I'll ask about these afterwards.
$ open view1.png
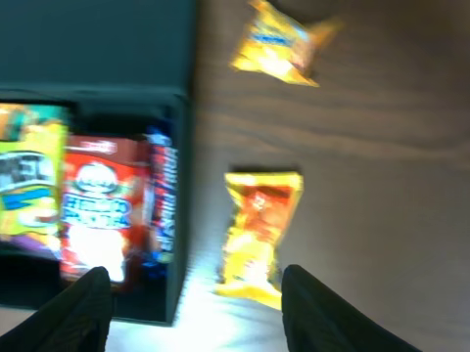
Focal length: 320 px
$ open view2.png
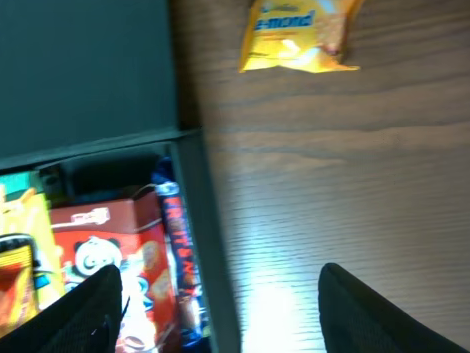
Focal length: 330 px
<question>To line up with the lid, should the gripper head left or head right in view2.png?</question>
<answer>left</answer>
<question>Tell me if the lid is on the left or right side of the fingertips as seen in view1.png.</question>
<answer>left</answer>
